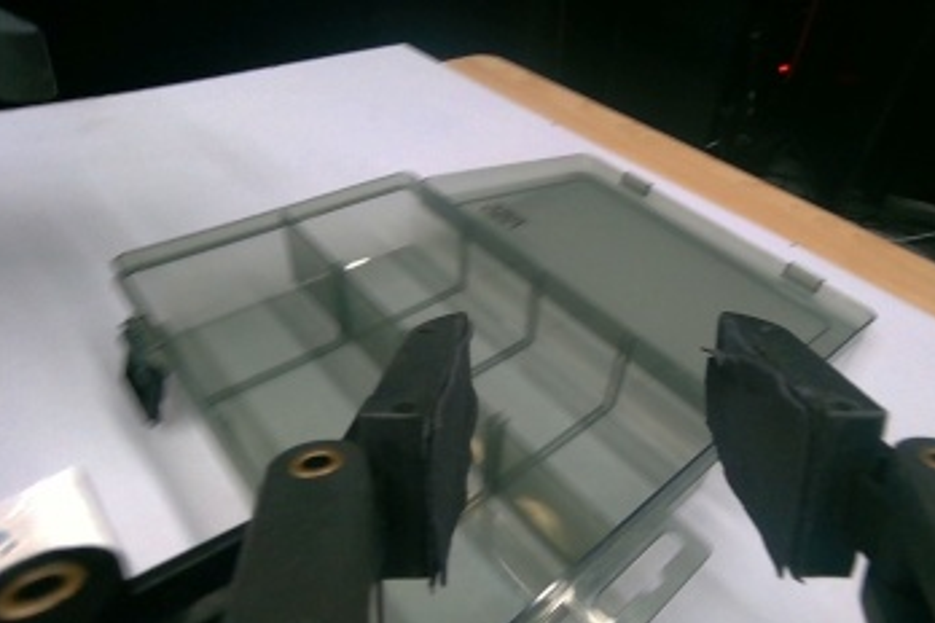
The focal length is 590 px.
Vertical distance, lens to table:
184 millimetres
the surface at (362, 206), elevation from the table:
32 millimetres
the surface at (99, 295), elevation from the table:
0 millimetres
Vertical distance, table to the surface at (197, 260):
32 millimetres
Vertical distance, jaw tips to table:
105 millimetres
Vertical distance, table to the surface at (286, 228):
32 millimetres
